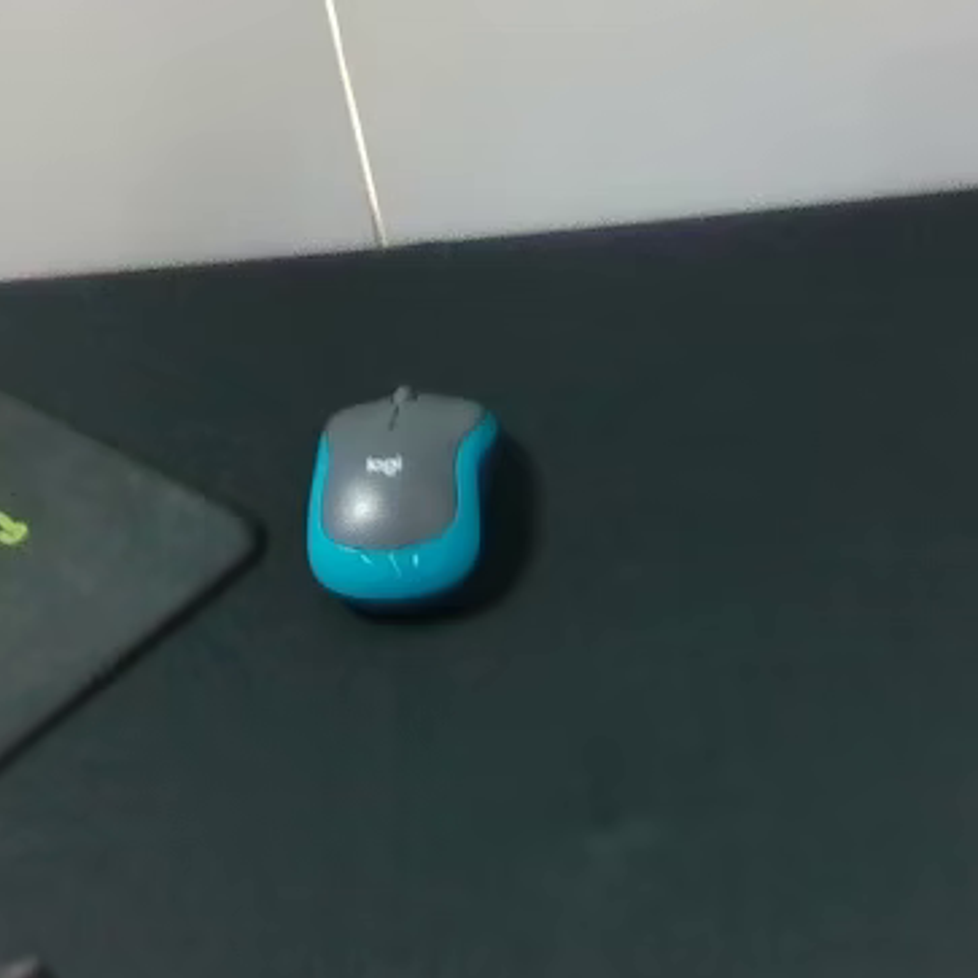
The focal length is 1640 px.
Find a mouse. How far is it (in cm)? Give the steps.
Position in the image: (400, 497)
Opposite edges: (311, 489), (483, 510)
Apparent size = √((483 − 311)² + (510 − 489)²) = 173 px
Real size ≈ 5.5 cm
Depth = focal length × real size / apparent size = 1640 × 5.5 / 173 = 52.1 cm
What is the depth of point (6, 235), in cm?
64.4
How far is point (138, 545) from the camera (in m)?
0.540
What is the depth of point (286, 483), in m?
0.558
